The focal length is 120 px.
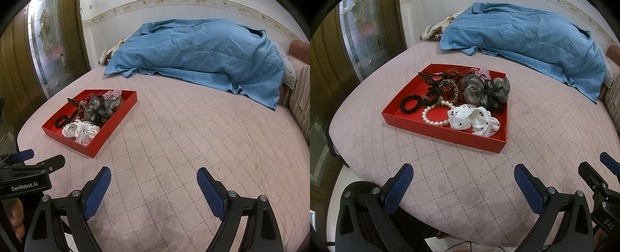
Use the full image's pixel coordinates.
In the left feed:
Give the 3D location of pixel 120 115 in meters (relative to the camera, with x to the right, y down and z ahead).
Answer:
(-0.088, -0.028, 0.297)

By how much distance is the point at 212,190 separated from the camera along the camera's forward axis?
73 millimetres

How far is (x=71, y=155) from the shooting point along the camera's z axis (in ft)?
0.726

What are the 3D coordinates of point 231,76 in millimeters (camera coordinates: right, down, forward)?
(351, -234, 449)

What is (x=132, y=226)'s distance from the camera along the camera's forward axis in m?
0.127

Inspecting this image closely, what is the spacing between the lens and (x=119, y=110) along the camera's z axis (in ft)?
0.949

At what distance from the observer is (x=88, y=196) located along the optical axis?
0.062 m

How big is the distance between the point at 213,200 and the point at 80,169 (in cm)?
23.5

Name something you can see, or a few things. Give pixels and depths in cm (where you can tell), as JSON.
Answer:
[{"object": "striped cushion", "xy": [302, 104]}, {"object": "blue sheet", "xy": [195, 53], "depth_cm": 46.3}]

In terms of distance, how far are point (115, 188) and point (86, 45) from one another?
4.536 ft

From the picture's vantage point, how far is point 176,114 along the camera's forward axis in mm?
323

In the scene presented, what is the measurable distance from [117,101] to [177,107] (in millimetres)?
169

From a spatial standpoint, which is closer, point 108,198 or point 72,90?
point 108,198

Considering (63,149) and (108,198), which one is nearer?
(108,198)

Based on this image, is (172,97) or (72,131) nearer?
(72,131)

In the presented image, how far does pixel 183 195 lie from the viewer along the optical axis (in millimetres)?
163

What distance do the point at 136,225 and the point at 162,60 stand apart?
625 millimetres

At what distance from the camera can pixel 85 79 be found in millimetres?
633
